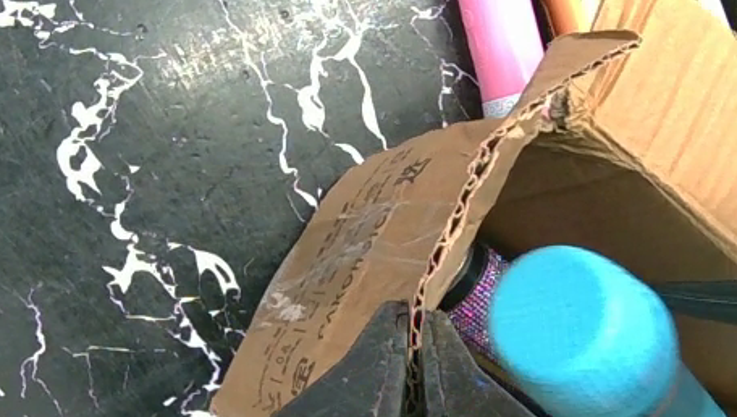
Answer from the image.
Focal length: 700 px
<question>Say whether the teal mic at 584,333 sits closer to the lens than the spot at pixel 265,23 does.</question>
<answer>Yes</answer>
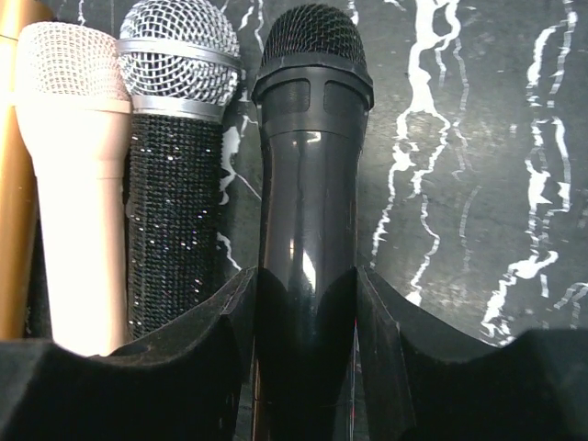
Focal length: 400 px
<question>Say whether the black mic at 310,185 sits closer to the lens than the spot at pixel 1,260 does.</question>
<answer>Yes</answer>
